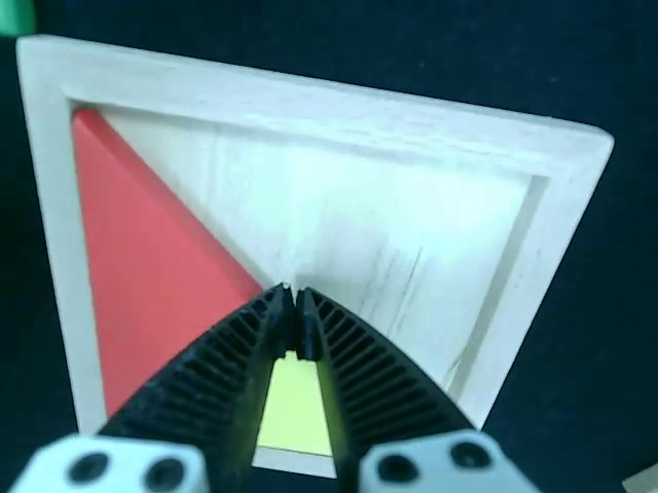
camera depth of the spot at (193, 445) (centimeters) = 8.0
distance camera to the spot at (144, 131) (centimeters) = 11.2
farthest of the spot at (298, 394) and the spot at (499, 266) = spot at (298, 394)
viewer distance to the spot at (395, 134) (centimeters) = 10.7
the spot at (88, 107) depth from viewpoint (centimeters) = 11.0
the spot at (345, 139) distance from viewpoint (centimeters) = 10.8
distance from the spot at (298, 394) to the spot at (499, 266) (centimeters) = 7.3
